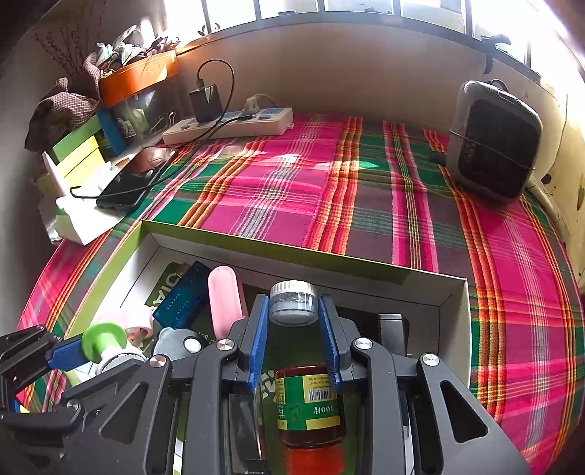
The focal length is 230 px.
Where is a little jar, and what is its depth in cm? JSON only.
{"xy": [293, 302], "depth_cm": 11.2}
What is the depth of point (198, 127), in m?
0.338
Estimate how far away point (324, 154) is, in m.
0.262
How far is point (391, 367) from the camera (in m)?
0.063
